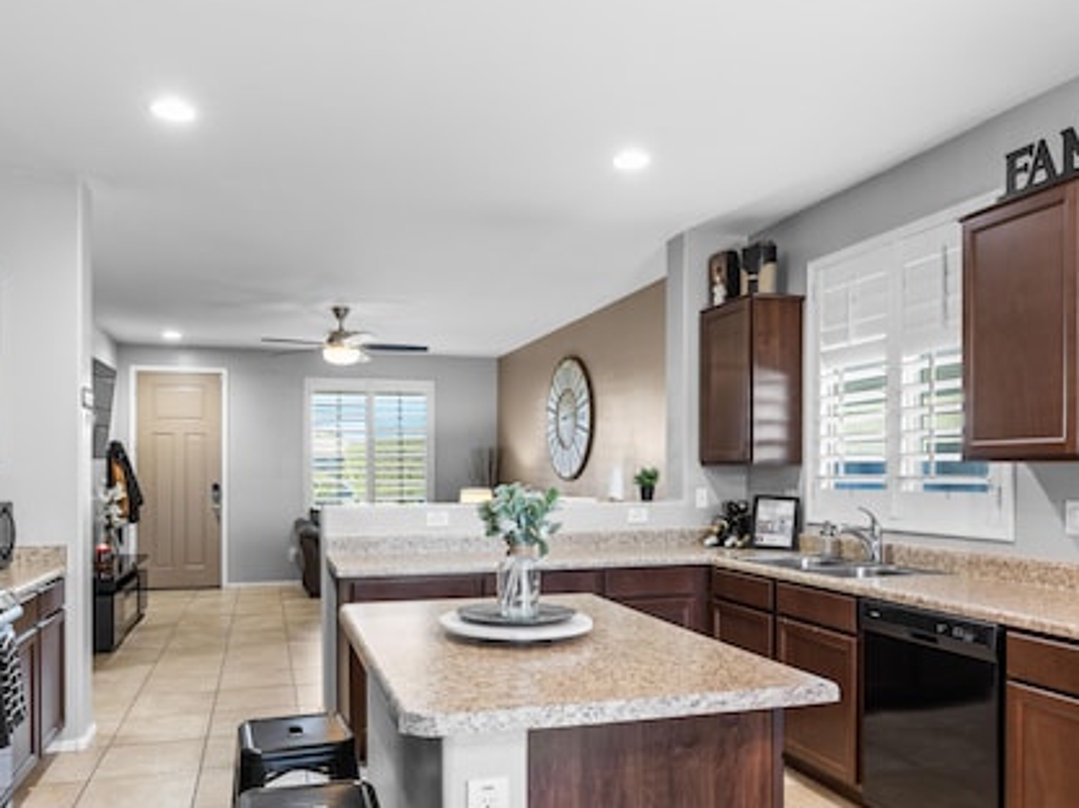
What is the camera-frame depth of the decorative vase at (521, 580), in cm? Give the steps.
Edges: (519, 543), (516, 619)
True size parallel to the image plane ≈ 19.5 cm
Size in pixels = √((519 − 516)² + (619 − 543)²) = 76 px
Focal length ≈ 850 px
Distance from the camera = focal length × true size / size in pixels = 850 × 19.5 / 76 = 218.1 cm
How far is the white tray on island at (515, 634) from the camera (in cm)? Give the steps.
Edges: (440, 626), (592, 629)
True size parallel to the image plane ≈ 36.3 cm
Size in pixels = √((592 − 440)² + (629 − 626)²) = 152 px
Distance from the camera = focal length × true size / size in pixels = 850 × 36.3 / 152 = 203.0 cm
